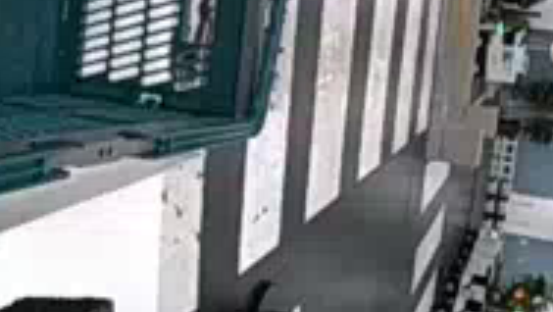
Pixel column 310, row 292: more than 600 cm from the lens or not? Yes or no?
no
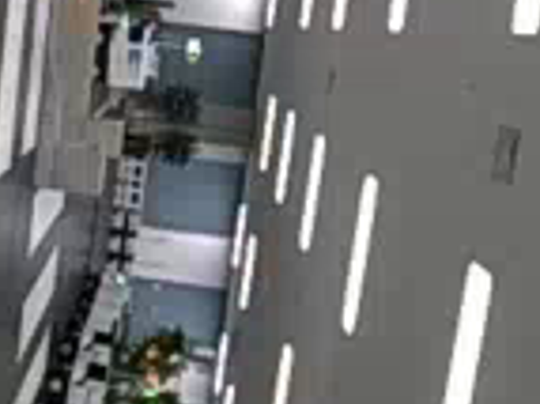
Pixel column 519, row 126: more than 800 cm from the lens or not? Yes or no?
no
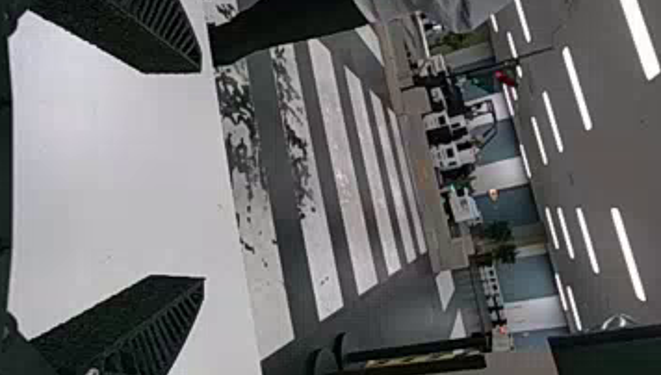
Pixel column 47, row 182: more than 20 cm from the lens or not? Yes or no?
yes
